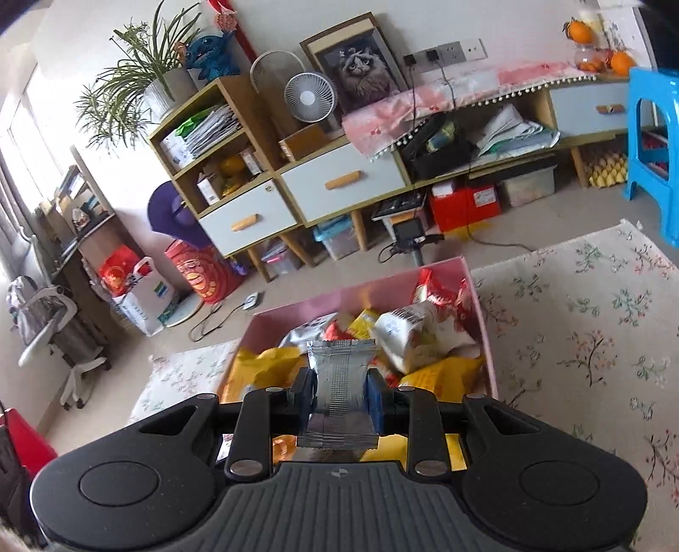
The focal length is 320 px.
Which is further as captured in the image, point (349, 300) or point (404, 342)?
point (349, 300)

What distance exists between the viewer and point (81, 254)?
1.330 m

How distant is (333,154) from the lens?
90.1cm

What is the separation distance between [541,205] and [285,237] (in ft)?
3.052

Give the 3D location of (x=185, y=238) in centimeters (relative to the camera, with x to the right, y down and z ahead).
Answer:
(-65.6, -26.1, 120.2)

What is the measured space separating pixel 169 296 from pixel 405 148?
1442mm

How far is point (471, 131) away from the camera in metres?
0.836

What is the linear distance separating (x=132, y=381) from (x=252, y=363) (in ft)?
4.780

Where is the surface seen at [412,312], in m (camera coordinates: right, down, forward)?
(0.054, 0.009, 0.235)

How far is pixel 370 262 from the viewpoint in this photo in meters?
1.089

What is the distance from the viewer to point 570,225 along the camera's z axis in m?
0.741

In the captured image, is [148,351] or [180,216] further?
[148,351]

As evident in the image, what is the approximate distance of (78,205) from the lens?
4.830ft

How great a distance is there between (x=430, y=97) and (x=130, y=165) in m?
1.438

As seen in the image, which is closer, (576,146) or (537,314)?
(537,314)

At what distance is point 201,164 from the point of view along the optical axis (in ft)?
3.550

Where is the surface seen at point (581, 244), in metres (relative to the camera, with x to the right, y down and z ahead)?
(0.264, -0.062, 0.269)

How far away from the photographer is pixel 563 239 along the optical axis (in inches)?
28.45

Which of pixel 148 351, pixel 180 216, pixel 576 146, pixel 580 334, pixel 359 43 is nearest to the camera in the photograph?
pixel 580 334

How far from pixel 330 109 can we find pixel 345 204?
33.4 centimetres

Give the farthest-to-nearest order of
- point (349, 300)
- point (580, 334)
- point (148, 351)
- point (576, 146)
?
point (148, 351)
point (576, 146)
point (349, 300)
point (580, 334)

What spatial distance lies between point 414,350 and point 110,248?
195.4 centimetres

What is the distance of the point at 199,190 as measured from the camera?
110.2 cm
